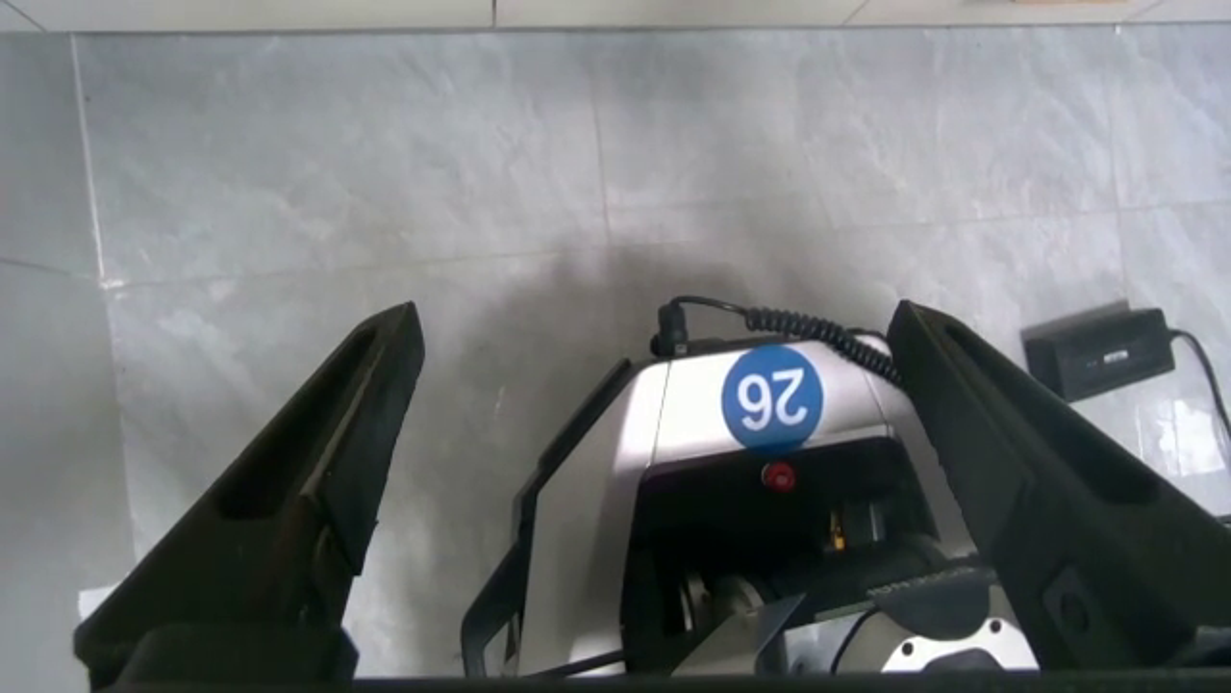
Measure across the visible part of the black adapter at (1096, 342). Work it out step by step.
Actual span ≈ 10.2 cm
Edge pixels: (1089, 317), (1111, 387)
Span in pixels = sqrt((1111 - 1089)^2 + (387 - 317)^2) = 73 px
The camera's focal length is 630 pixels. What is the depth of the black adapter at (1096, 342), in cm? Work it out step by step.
Depth = focal length * actual span / span in pixels = 630 * 10.2 / 73 = 88.0 cm
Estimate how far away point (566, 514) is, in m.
0.516
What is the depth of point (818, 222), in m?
0.826
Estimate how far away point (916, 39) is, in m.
0.844
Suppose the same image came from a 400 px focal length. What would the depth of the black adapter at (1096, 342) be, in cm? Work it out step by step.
Depth = focal length * actual span / span in pixels = 400 * 10.2 / 73 = 55.9 cm
